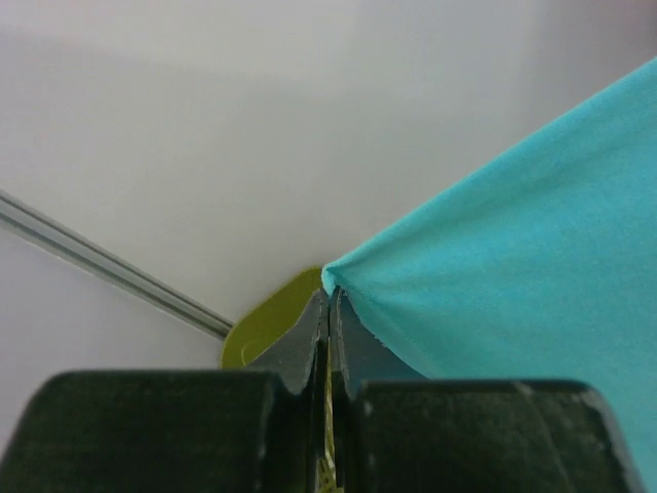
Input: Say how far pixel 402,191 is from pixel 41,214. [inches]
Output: Just about 21.9 inches.
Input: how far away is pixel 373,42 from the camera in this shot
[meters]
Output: Looks like 0.550 meters.
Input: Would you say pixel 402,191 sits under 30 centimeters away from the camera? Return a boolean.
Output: False
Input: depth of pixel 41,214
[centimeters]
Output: Its depth is about 54.7 centimeters.
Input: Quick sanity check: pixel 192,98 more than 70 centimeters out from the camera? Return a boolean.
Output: False
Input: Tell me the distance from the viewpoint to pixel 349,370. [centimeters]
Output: Approximately 7.6 centimeters.
